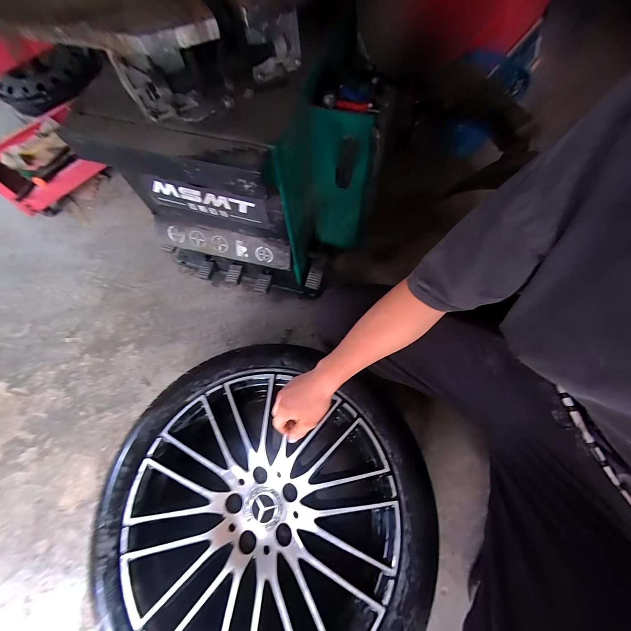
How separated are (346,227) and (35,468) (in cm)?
101.7

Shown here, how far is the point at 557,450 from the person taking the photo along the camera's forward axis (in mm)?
377

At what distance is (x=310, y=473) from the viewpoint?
0.516 meters

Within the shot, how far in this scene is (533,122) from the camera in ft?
2.110

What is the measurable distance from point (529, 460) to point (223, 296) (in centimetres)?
81.3

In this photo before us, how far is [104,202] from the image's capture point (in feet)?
3.265

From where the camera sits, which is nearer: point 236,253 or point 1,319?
point 236,253

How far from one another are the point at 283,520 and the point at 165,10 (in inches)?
27.22

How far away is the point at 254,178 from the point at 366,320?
0.282m

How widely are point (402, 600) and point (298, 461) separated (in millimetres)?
258

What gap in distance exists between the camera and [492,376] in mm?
417

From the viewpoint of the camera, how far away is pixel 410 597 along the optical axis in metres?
0.435

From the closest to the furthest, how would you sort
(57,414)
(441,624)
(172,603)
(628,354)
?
(628,354) → (172,603) → (441,624) → (57,414)

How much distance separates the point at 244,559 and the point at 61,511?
21.13 inches

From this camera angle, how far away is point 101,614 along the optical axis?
17.57 inches

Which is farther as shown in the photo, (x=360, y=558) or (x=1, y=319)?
(x=1, y=319)

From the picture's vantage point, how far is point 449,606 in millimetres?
583

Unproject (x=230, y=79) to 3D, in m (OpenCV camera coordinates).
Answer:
(-0.104, -0.286, 0.337)

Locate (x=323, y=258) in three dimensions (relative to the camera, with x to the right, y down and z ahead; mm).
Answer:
(23, -160, 783)

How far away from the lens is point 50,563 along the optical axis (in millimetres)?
645

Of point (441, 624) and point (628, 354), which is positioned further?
point (441, 624)

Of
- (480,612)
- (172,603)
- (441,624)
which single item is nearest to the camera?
(480,612)

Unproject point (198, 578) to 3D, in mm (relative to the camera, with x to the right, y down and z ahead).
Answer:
(-194, 438, 461)
